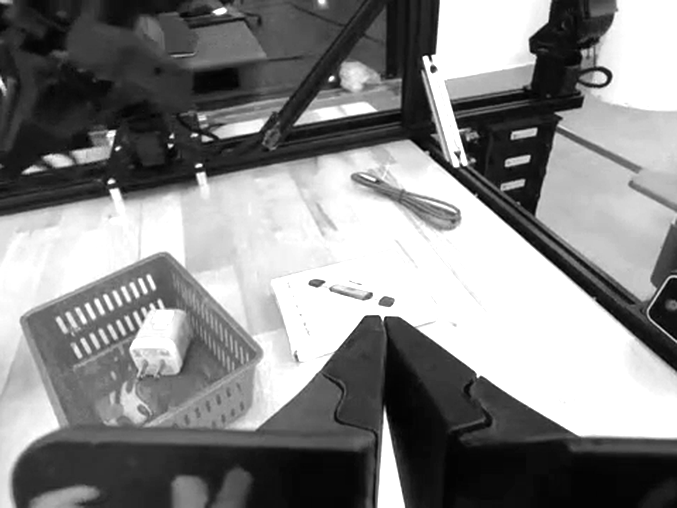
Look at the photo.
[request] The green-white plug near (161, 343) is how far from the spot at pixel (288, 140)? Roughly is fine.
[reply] roughly 40 cm
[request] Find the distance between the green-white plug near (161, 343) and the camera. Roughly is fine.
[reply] 32 cm or so.
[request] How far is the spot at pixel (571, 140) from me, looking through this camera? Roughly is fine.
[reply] Around 228 cm.
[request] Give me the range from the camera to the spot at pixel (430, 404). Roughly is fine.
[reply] Somewhere near 7 cm.
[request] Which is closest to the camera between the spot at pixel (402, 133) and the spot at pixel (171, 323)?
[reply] The spot at pixel (171, 323) is closest.
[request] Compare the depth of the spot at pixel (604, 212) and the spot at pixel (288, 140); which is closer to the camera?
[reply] That's the spot at pixel (288, 140).
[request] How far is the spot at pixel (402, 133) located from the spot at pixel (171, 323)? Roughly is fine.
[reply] Around 46 cm, point to point.
